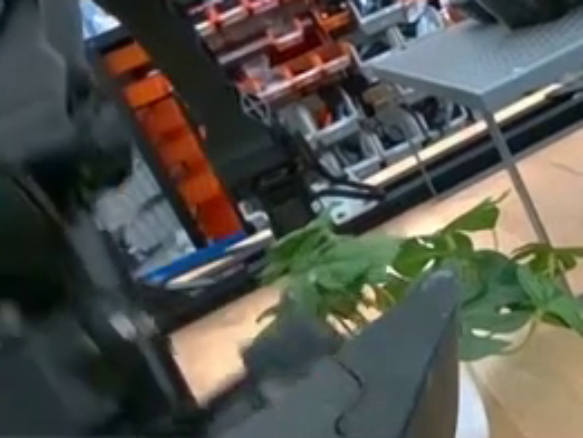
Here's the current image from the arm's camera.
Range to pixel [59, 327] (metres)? 0.270 metres.
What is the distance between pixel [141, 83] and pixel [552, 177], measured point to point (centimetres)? 218.0 centimetres.
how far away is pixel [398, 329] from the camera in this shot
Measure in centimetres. 8.2 centimetres.
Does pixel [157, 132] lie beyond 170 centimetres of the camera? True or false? True.
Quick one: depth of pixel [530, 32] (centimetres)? 49.0 centimetres.
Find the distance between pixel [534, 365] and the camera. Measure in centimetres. 40.6 centimetres.
